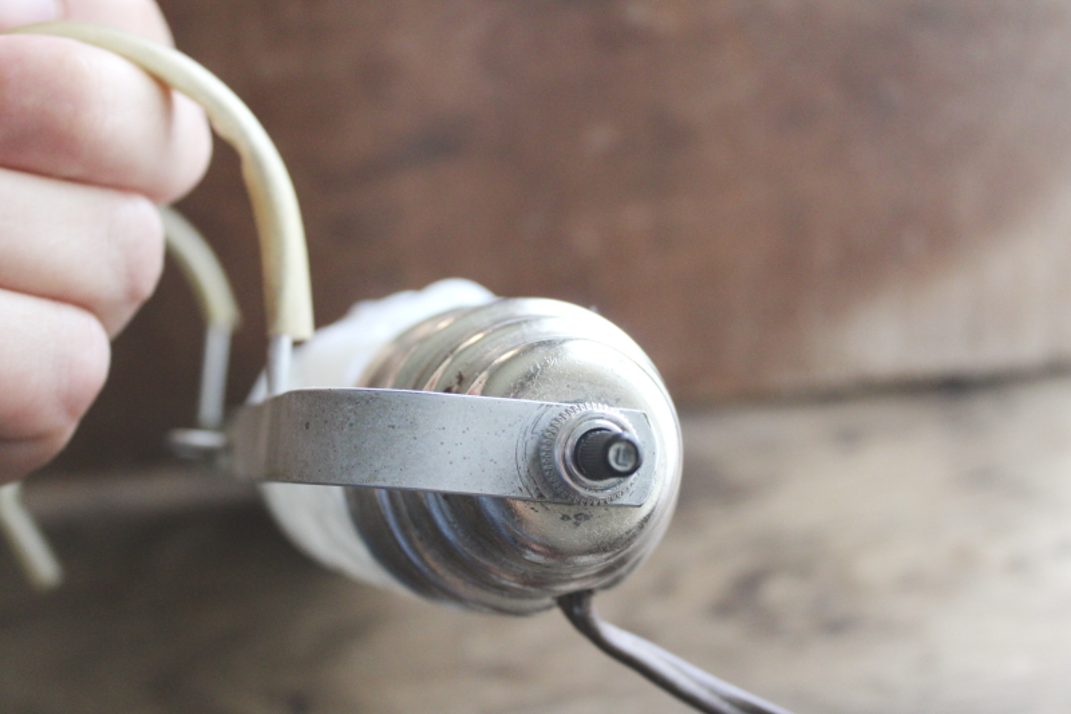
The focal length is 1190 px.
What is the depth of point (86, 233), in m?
0.224
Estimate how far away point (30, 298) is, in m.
0.220
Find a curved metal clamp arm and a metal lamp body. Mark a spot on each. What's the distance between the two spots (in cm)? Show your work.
Curved metal clamp arm: at (445, 445), depth ≈ 18.5 cm
Metal lamp body: at (485, 527), depth ≈ 20.0 cm
Offset in the image plane ≈ 1.6 cm
Depth offset = 20.0 − 18.5 = 1.5 cm
Total distance = √(offset in the image plane² + depth offset²) = √(1.6² + 1.5²) = 2.2 cm
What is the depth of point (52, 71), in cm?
21.5
